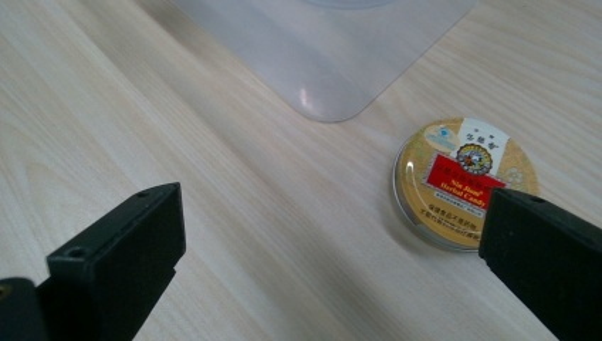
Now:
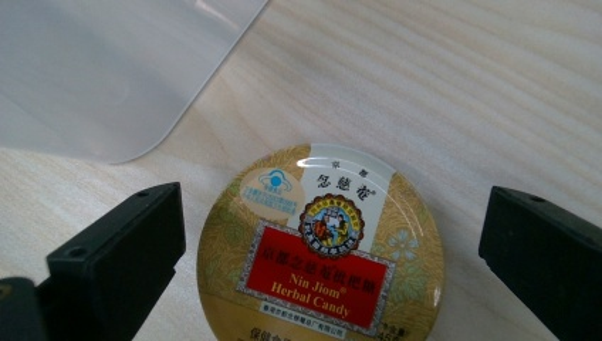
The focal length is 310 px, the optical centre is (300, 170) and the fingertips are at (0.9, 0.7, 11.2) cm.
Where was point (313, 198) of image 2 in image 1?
[464, 144]
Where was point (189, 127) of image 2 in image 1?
[373, 110]
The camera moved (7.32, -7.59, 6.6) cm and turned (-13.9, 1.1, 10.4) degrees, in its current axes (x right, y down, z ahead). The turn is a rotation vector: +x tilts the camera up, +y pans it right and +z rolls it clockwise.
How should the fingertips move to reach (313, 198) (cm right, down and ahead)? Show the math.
Same point in image 1: (464, 144)
Lens distortion: small
With the camera's turn undone = (464, 144) rotated by (13.9, -1.1, -10.4) degrees = (452, 35)
Shift in y = 35 - 198 = -163 px
Pixels from centre = 35 - 170 = -135 px
Depth = (focal length * move down - pixels from centre * move ahead) / shift = (310 * (-7.59) - (-135) * 6.6) / (-163) = (-2352.9 - (-891)) / (-163) = -1461.9 / (-163) = 9.0 cm
Right of the camera = (x - centre x) * depth / focal length = (313 - 300) * 9.0 / 310 = 0.4 cm
Down from the camera = (y - centre y) * depth / focal length = (198 - 170) * 9.0 / 310 = 0.8 cm
Offset = (right, down, depth) - fingertips = (0.4, 0.8, 9.0) - (0.9, 0.7, 11.2) = (-0.5, 0.1, -2.2) cm
Would the fingertips close on that exact spot? yes
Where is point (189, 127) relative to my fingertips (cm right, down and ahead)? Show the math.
Same point in image 1: (373, 110)
Lens distortion: small
With the camera's turn undone = (373, 110) rotated by (13.9, -1.1, -10.4) degrees = (353, 14)
Shift in x = 353 - 189 = 164 px
Pixels from centre = 353 - 300 = 53 px
Depth = (focal length * move right - pixels from centre * move ahead) / shift = (310 * 7.32 - 53 * 6.6) / 164 = (2269.2 - 349.8) / 164 = 1919.4 / 164 = 11.7 cm
Right of the camera = (x - centre x) * depth / focal length = (189 - 300) * 11.7 / 310 = -4.2 cm
Down from the camera = (y - centre y) * depth / focal length = (127 - 170) * 11.7 / 310 = -1.6 cm
Offset = (right, down, depth) - fingertips = (-4.2, -1.6, 11.7) - (0.9, 0.7, 11.2) = (-5.1, -2.3, 0.5) cm
Would the fingertips close on that exact spot? no
